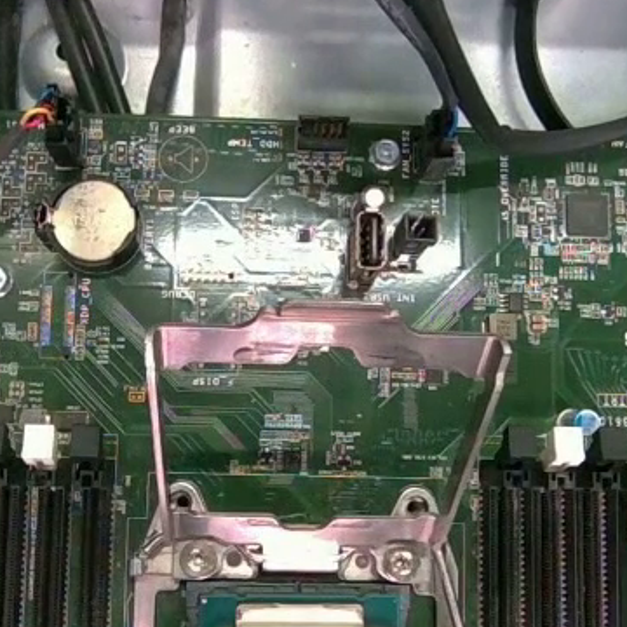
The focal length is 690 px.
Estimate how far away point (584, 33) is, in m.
0.19
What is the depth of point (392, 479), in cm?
16.6
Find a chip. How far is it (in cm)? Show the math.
Pixel: (586, 206)
Edge pixels: (587, 192), (587, 237)
Size in pixels = 237 - 192 = 45 px
True size ≈ 1.2 cm
Depth = focal length × true size / size in pixels = 690 × 1.2 / 45 = 18.4 cm
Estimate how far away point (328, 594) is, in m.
0.16
